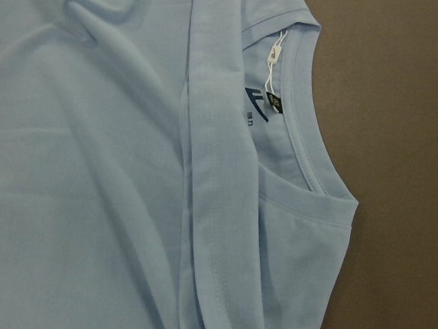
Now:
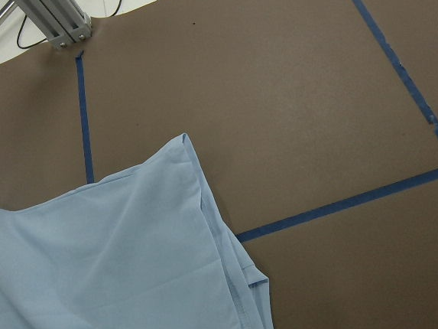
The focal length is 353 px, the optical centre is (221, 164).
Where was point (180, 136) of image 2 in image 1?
out of view
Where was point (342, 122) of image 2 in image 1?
out of view
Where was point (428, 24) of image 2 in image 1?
out of view
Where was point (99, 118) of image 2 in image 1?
out of view
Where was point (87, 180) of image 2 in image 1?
out of view
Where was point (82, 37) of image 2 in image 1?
out of view
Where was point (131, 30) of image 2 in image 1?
out of view
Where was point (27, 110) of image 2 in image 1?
out of view
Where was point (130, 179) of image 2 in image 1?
out of view
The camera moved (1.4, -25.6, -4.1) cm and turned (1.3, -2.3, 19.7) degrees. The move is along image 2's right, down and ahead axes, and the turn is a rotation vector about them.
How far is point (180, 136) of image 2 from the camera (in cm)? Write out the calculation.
Match in image 1: out of view, so can't triangulate
Depth ≈ 43.0 cm
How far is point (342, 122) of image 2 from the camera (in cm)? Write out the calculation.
Match in image 1: out of view, so can't triangulate
Depth ≈ 40.0 cm
